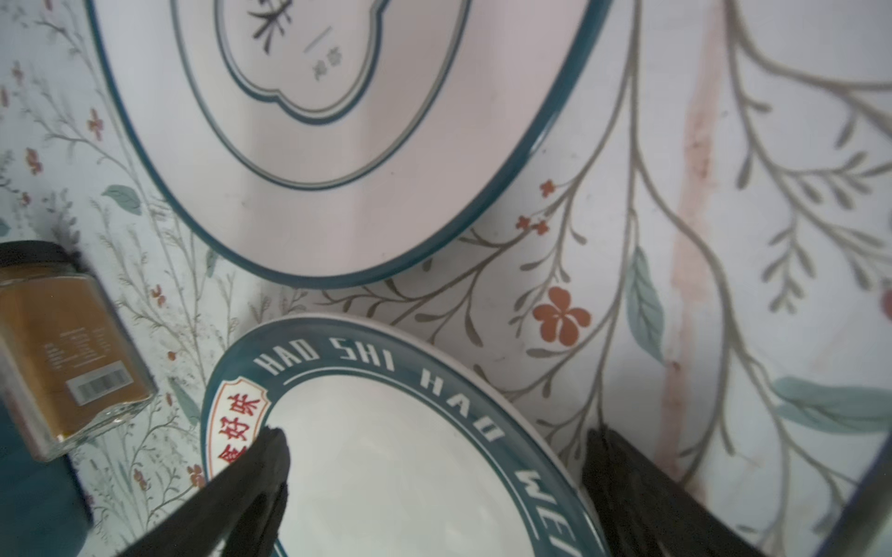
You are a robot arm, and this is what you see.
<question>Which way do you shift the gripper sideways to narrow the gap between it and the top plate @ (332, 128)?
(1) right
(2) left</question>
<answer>2</answer>
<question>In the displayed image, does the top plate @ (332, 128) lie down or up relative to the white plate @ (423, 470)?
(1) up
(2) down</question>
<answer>1</answer>
